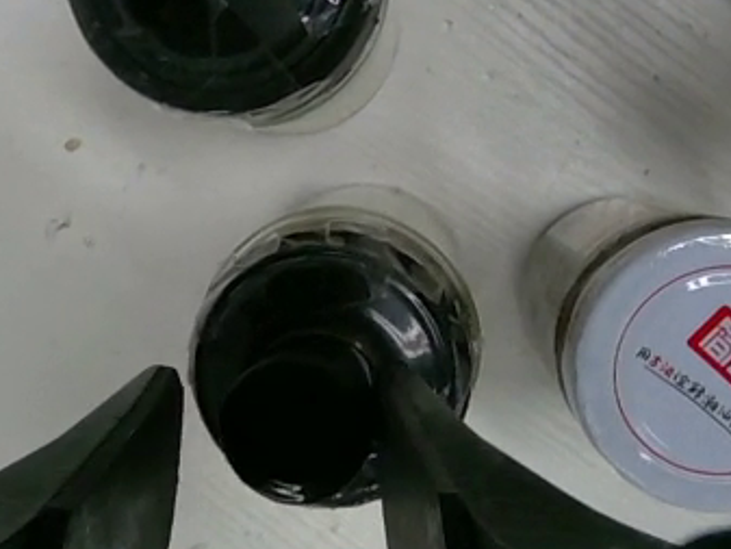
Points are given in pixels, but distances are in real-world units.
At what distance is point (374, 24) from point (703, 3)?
0.138m

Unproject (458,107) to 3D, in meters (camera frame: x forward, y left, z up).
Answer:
(0.267, -0.028, 0.052)

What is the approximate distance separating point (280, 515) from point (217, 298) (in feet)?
0.470

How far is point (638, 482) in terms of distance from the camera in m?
0.183

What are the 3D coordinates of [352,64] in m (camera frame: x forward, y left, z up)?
(0.169, 0.003, 0.041)

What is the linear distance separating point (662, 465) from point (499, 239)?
10.5 centimetres

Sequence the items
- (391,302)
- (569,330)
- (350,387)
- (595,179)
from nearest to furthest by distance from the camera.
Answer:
(350,387) < (391,302) < (569,330) < (595,179)

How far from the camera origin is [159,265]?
0.279m

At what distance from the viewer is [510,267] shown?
27.3 centimetres

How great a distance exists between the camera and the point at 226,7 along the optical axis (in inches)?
6.09

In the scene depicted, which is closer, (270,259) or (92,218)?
(270,259)

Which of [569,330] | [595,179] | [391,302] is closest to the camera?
[391,302]

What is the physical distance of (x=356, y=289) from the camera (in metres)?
0.160

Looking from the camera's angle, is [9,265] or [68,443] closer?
[68,443]

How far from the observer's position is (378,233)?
17.4 cm

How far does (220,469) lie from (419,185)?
11.6 cm

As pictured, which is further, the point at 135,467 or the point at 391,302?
the point at 391,302

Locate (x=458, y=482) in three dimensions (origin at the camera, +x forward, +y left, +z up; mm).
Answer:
(92, -10, -22)

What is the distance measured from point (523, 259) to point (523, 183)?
0.078 ft

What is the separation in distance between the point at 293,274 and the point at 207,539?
16.4 cm

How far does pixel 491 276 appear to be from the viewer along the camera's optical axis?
10.77 inches

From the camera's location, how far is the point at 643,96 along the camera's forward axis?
26.3cm

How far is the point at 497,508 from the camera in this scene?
0.085 meters
